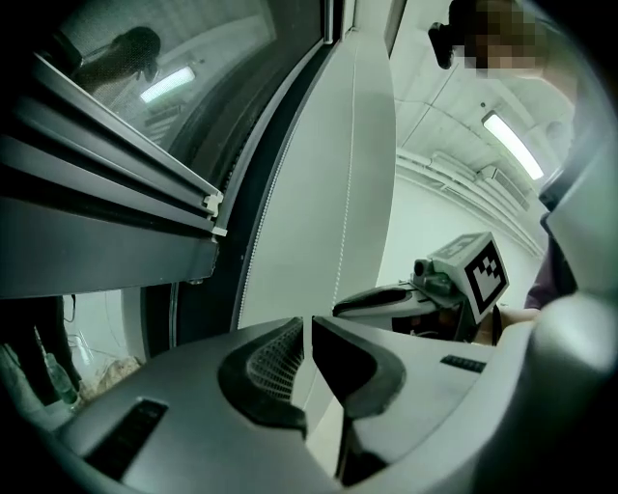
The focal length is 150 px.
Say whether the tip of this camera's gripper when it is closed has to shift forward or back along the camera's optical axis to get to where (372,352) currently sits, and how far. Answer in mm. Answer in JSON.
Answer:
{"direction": "back", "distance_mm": 59}

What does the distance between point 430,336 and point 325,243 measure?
0.661 feet

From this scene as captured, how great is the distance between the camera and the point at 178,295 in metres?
0.230

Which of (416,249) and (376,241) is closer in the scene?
(376,241)

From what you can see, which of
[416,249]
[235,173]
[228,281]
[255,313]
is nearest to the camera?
[235,173]

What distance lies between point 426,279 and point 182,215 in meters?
0.284

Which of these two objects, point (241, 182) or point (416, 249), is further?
point (416, 249)

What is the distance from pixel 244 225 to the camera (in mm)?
233

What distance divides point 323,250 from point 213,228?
181 millimetres

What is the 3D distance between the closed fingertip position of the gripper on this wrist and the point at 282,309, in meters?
0.167

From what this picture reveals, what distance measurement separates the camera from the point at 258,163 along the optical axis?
24.2 cm

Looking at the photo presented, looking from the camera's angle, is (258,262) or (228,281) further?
(258,262)

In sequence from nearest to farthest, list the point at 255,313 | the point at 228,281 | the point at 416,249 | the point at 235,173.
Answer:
the point at 235,173 < the point at 228,281 < the point at 255,313 < the point at 416,249

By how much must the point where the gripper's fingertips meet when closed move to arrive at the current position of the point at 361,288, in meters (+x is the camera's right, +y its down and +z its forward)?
(0.084, 0.022, 0.134)

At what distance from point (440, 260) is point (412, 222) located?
235.0cm

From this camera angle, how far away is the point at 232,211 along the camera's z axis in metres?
0.236

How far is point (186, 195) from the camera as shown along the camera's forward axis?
0.442 ft

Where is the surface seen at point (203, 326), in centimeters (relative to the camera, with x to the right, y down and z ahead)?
(-20.3, 15.4, 22.2)

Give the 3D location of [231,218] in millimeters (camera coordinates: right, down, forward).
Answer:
(-136, -49, 235)

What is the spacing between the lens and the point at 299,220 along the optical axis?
268 millimetres

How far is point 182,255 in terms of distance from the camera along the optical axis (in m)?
0.158

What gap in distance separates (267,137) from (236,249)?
9.00 inches

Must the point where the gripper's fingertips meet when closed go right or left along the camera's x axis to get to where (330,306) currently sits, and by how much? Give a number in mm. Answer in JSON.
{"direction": "right", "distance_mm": 30}

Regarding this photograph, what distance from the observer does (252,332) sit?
72mm

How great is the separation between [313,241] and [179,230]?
8.08 inches

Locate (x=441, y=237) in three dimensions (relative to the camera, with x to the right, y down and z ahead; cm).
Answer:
(214.6, -14.2, 188.5)

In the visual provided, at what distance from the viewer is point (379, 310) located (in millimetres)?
131
